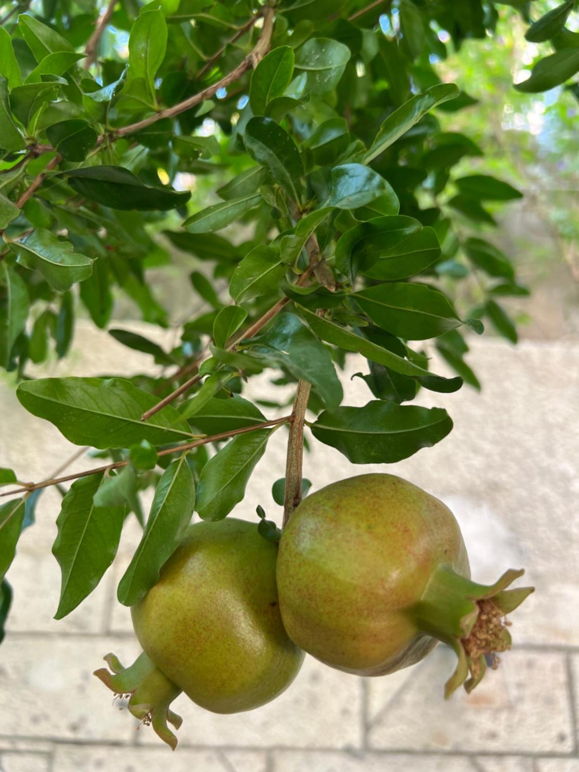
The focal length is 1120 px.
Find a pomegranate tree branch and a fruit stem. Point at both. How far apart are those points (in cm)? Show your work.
Pomegranate tree branch: pixel (228, 347), depth ≈ 40.8 cm
Fruit stem: pixel (295, 451), depth ≈ 40.7 cm
Difference in the image plane ≈ 4.5 cm
Depth difference = 40.8 - 40.7 = 0.1 cm
Straight-line distance = sqrt(difference in the image plane^2 + depth difference^2) = sqrt(4.5^2 + 0.1^2) = 4.5 cm
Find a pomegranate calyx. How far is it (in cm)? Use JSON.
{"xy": [143, 693], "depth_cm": 42.2}
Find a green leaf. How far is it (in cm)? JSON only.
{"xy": [101, 411], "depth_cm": 40.1}
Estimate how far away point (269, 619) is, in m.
0.41
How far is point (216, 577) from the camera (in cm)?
40.5
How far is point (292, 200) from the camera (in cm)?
43.4
